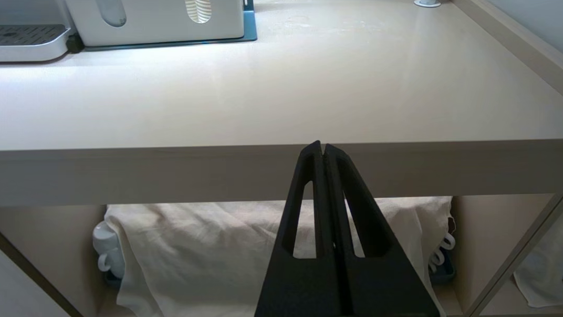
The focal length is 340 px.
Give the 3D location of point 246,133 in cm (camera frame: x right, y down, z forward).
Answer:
(-4.1, -2.9, 40.5)

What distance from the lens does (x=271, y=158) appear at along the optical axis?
0.400 meters

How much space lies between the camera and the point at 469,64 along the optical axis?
1.747 ft

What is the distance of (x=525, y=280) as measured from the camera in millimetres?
762

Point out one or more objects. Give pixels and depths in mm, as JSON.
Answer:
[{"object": "table", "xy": [324, 81], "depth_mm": 498}]

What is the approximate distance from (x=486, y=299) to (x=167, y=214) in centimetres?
67.8

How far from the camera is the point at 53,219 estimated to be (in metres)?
0.629

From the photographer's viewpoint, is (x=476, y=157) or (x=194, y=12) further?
(x=194, y=12)

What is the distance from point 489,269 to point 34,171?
746mm

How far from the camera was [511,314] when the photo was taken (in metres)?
0.735

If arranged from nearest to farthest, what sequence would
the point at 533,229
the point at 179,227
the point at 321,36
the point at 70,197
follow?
the point at 70,197 < the point at 533,229 < the point at 321,36 < the point at 179,227

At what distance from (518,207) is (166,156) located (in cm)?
54.1

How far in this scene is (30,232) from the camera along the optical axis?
0.574 metres

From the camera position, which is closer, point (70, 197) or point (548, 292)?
point (70, 197)

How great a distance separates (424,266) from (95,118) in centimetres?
66.9

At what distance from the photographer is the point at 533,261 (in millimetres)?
746

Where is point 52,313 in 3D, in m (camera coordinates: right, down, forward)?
(-0.439, 0.296, 0.661)

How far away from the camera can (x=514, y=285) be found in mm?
773
